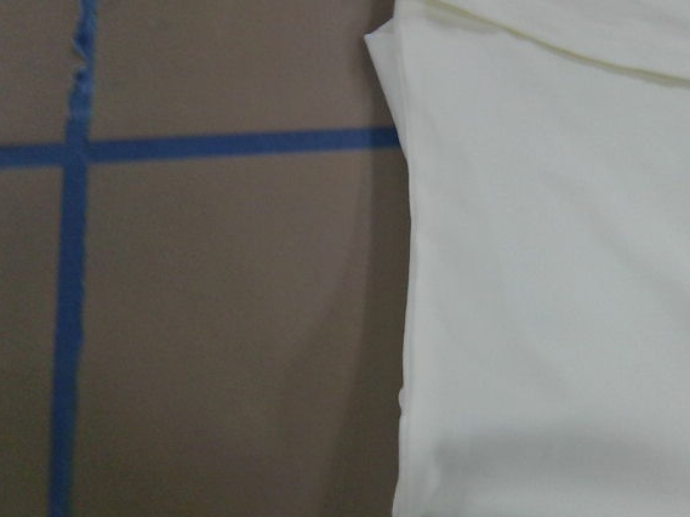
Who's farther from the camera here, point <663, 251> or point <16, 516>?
Point <663, 251>.
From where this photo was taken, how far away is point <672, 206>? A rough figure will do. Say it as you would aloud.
Twenty-three centimetres.
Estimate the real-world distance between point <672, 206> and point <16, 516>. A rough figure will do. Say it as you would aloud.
Twenty-seven centimetres.
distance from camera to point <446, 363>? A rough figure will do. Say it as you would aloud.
Twenty centimetres.
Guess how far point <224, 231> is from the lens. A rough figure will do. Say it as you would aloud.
Twenty-two centimetres.
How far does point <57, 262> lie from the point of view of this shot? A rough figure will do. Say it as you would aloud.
Twenty-two centimetres.
